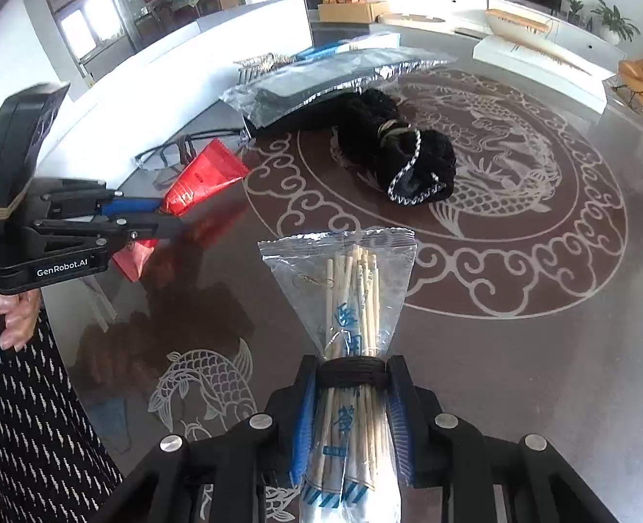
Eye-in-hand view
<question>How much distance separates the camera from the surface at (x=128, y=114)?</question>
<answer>25.6 centimetres</answer>
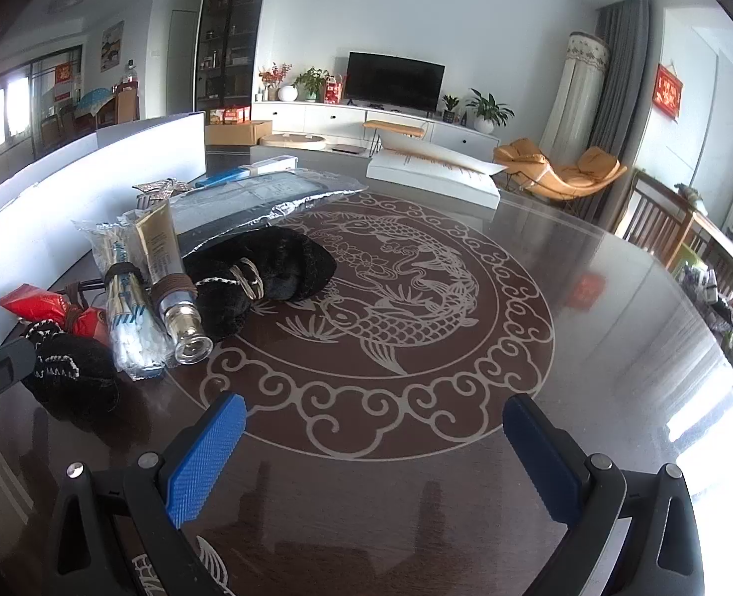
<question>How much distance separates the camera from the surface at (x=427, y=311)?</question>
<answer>22.2 centimetres</answer>
